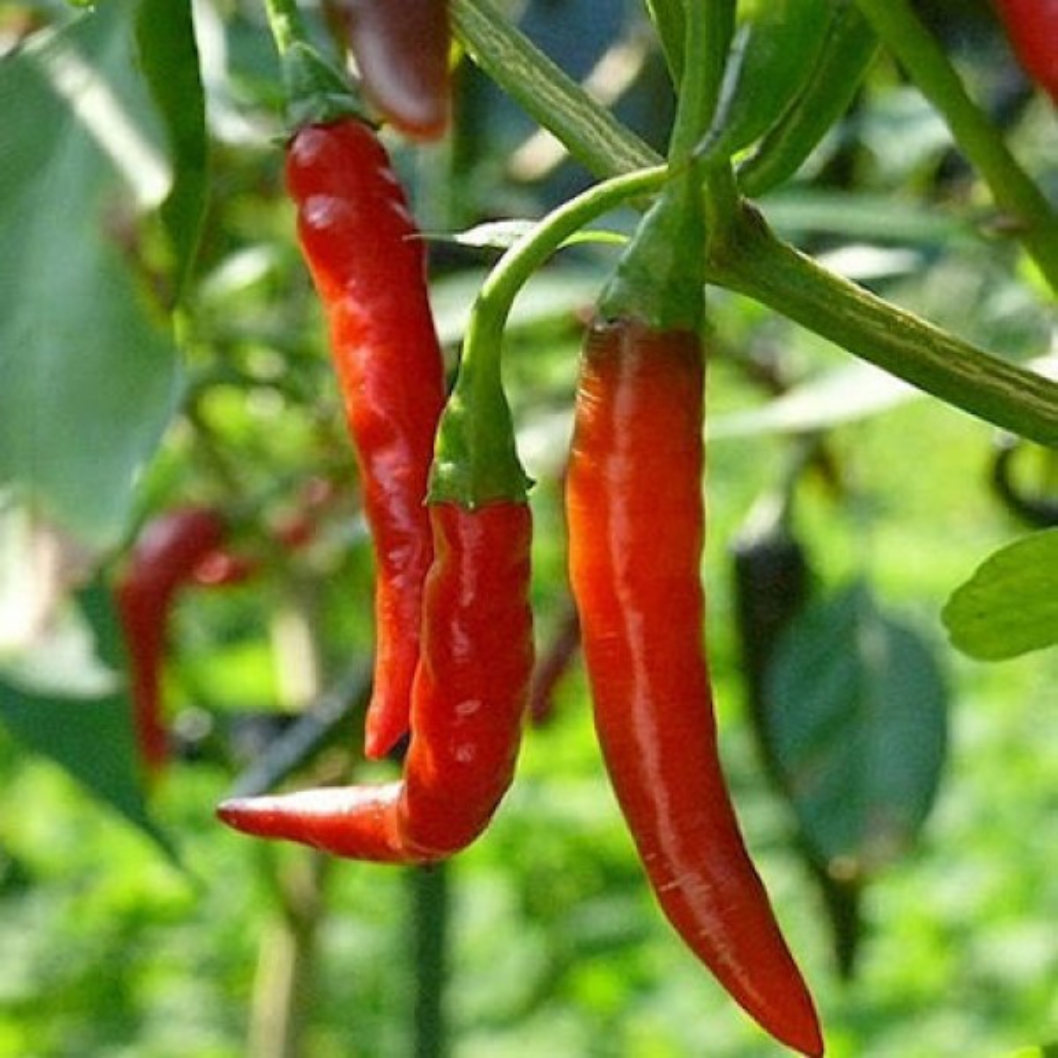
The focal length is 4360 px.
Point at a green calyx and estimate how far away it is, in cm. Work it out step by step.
Position in the image: (663, 261)
Edges: (644, 321), (693, 166)
Size in pixels = √((693 - 644)² + (321 - 166)²) = 163 px
Physical size ≈ 1.8 cm
Depth = focal length × physical size / size in pixels = 4360 × 1.8 / 163 = 48.1 cm
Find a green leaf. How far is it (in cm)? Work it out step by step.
Position in the image: (857, 729)
Edges: (843, 591), (868, 870)
Size in pixels = √((868 - 843)² + (870 - 591)²) = 280 px
Physical size ≈ 5.2 cm
Depth = focal length × physical size / size in pixels = 4360 × 5.2 / 280 = 81.0 cm
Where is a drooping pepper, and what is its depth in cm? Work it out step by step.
Position in the image: (665, 610)
Edges: (665, 194), (764, 1027)
Size in pixels = √((764 - 665)² + (1027 - 194)²) = 839 px
Physical size ≈ 9.4 cm
Depth = focal length × physical size / size in pixels = 4360 × 9.4 / 839 = 48.8 cm
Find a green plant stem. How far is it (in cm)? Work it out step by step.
Position in the image: (480, 378)
Edges: (441, 501), (614, 177)
Size in pixels = √((614 - 441)² + (501 - 177)²) = 367 px
Physical size ≈ 4.2 cm
Depth = focal length × physical size / size in pixels = 4360 × 4.2 / 367 = 49.9 cm
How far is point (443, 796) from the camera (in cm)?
50.4
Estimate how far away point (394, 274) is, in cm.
54.3
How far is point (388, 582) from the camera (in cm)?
52.7
